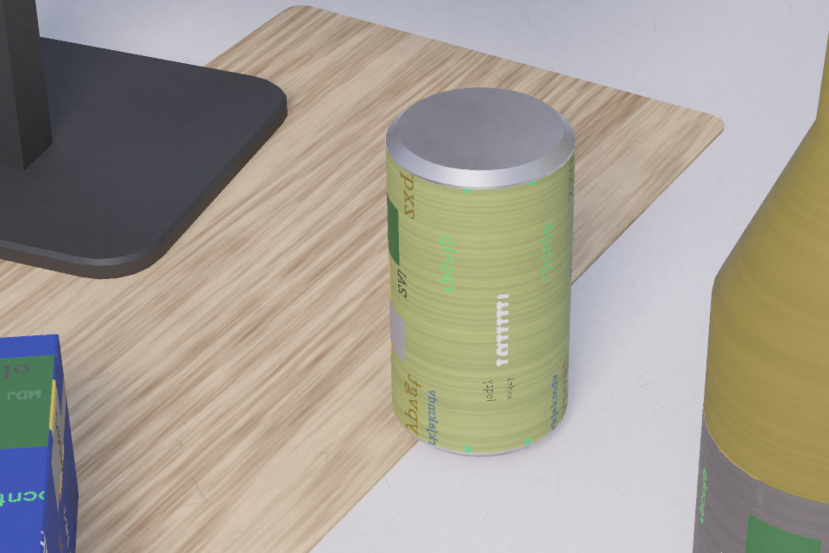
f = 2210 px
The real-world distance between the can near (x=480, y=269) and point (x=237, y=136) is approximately 25.8 centimeters.
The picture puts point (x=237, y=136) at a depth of 98.9 centimeters.
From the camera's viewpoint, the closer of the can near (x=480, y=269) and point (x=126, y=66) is the can near (x=480, y=269).
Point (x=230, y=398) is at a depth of 84.2 centimeters.
